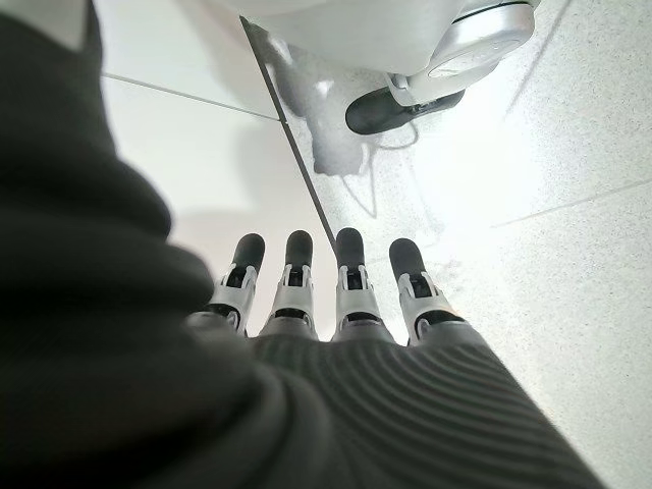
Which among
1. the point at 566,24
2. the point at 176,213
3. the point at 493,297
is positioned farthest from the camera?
the point at 493,297

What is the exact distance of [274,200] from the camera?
0.399 meters

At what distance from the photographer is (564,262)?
0.493 m

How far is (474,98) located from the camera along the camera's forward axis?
475mm

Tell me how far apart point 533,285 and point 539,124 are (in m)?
0.259

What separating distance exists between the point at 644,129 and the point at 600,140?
0.052 m

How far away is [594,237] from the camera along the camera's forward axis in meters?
0.471

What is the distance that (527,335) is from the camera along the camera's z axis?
53.2 cm

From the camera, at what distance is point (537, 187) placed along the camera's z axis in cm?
48.1

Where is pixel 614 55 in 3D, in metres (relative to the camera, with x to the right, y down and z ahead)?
(0.428, -0.260, 0.397)

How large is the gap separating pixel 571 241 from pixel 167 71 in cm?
61.3

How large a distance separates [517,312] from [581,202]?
0.663 ft

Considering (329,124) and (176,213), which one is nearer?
(176,213)

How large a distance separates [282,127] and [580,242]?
509 millimetres

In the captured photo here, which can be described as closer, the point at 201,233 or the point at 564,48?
the point at 201,233

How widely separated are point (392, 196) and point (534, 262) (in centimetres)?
25.7

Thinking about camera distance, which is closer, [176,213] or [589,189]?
[176,213]

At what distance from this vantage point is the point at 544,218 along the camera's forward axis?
1.603ft

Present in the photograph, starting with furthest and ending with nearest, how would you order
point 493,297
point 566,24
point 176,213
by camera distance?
point 493,297 → point 566,24 → point 176,213

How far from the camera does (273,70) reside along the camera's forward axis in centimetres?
55.3

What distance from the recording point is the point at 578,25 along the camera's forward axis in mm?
403

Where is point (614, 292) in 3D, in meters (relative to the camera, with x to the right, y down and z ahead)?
(0.501, 0.074, 0.476)

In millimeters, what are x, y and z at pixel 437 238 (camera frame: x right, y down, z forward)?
(244, -14, 542)
